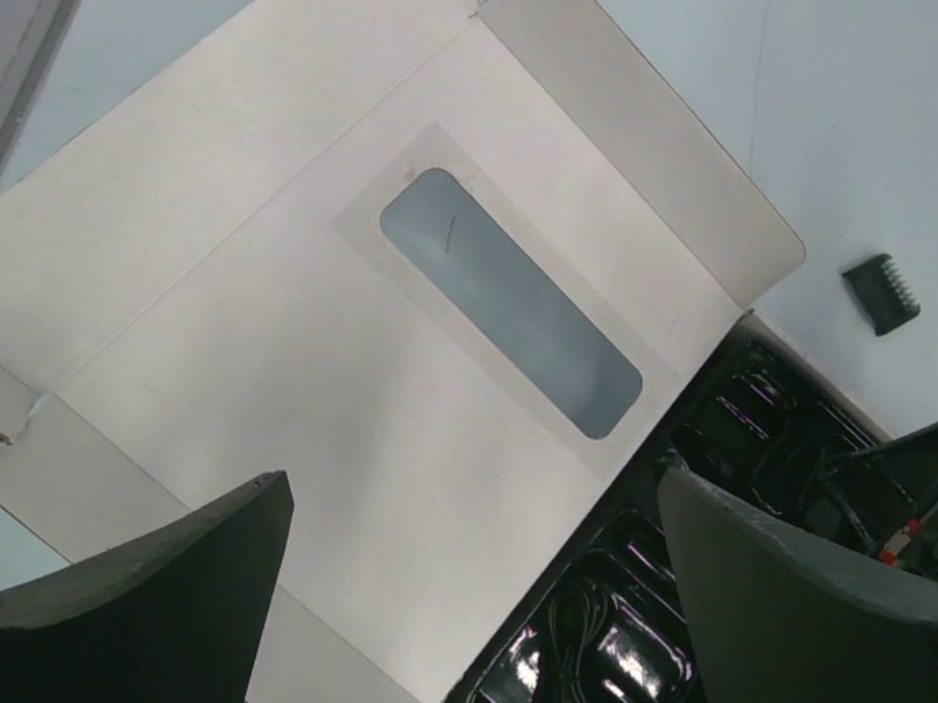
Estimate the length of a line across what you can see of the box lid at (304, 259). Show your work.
Actual size ≈ 26.6 cm
Edges: (117, 110), (599, 493)
Size in the image = √((599 - 117)² + (493 - 110)²) = 616 px
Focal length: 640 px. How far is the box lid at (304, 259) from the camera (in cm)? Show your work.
Distance from the camera = focal length · actual size / size in the image = 640 · 26.6 / 616 = 27.6 cm
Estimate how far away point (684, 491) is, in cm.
13.3
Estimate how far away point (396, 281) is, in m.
0.298
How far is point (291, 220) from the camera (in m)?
0.285
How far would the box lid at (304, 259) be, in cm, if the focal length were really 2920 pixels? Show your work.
Distance from the camera = focal length · actual size / size in the image = 2920 · 26.6 / 616 = 126.1 cm
